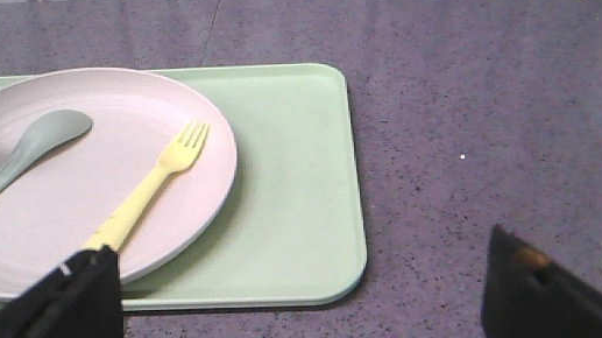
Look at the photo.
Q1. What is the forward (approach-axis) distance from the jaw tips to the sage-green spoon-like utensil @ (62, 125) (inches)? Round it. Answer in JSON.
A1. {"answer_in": 14}

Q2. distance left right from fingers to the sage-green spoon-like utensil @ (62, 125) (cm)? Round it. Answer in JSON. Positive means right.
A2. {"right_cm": -19}

